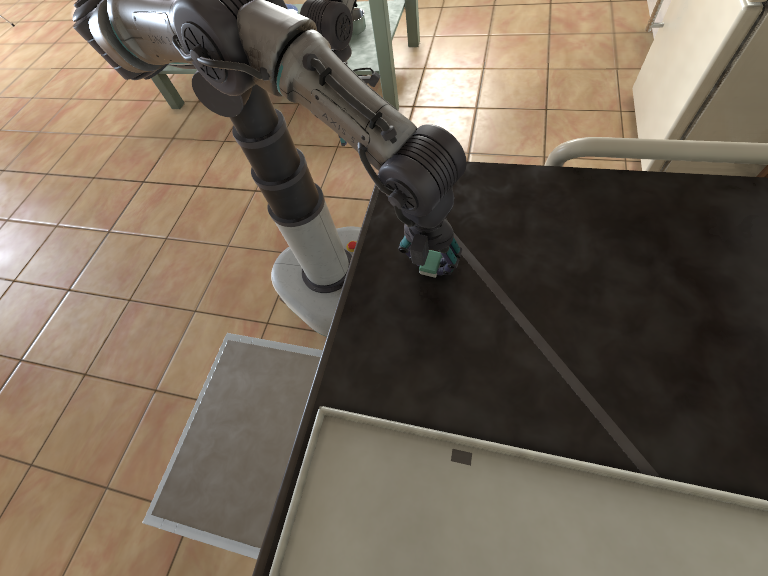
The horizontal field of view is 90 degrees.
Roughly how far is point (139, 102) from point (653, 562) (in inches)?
124.73

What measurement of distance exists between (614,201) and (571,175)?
0.071 metres

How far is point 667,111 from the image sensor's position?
4.753 ft

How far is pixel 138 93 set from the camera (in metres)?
2.549

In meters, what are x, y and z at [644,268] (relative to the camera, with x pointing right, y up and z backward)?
(0.323, 0.024, -0.477)

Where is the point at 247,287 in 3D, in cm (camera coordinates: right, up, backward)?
(-58.6, 0.2, -165.2)

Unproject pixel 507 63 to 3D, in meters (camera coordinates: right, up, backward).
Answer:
(0.697, 1.268, -2.173)

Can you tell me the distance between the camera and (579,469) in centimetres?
37.1

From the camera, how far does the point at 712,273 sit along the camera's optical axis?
462mm

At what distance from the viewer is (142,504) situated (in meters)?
1.275

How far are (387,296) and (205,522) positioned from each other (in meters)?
0.991

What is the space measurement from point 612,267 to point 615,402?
171mm

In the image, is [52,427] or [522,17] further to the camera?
[522,17]

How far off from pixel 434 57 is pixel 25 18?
3.817 m

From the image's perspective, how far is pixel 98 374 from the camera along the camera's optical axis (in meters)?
1.541

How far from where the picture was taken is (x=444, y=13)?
2.525m

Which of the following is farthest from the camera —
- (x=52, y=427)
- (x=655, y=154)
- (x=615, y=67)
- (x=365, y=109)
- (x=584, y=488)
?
(x=615, y=67)

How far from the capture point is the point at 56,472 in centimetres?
136.7

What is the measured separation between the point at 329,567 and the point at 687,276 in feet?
1.676

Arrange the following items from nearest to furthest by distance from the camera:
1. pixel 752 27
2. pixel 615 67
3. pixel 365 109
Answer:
pixel 365 109 < pixel 752 27 < pixel 615 67

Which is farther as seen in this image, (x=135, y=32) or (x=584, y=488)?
(x=135, y=32)

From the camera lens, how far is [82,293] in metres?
1.761

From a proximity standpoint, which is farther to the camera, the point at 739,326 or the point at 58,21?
the point at 58,21
